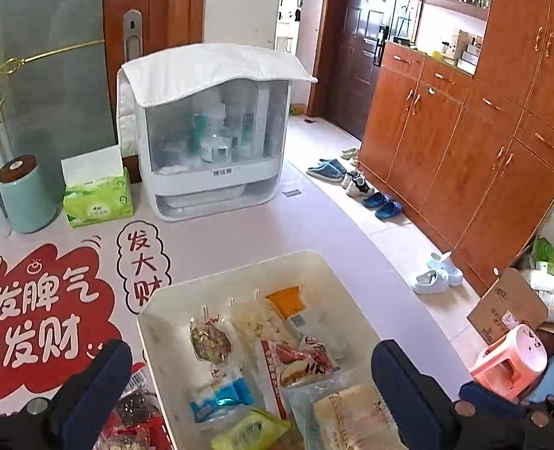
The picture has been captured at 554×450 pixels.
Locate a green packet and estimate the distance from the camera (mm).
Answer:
(248, 434), 242 mm

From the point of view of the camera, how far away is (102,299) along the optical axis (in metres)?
0.396

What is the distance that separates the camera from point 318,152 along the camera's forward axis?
8.308 ft

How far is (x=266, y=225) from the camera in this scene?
1.886 feet

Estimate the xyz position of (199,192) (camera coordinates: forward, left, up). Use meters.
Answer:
(0.531, 0.137, 0.059)

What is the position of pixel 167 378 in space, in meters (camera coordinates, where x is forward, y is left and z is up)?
(0.306, 0.125, -0.176)

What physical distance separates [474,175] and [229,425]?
1730 millimetres

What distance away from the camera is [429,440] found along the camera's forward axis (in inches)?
2.37

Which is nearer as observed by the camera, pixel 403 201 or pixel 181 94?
pixel 181 94

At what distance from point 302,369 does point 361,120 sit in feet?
9.488

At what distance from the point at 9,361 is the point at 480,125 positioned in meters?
1.981

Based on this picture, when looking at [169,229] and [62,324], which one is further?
[169,229]

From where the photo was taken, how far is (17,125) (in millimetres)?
437

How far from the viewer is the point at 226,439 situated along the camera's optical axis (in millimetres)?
239

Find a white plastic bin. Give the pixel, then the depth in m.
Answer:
(171, 300), 0.342 m

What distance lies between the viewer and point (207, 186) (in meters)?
0.508

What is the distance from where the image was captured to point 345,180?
6.951 feet

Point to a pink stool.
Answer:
(509, 359)

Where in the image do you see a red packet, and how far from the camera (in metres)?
[290,364], 0.299 metres

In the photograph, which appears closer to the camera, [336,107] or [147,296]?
[147,296]

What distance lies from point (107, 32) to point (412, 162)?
1845mm

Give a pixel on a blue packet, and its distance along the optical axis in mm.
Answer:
[223, 397], 292 mm

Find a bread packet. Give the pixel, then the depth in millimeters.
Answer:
(350, 434), 241 millimeters
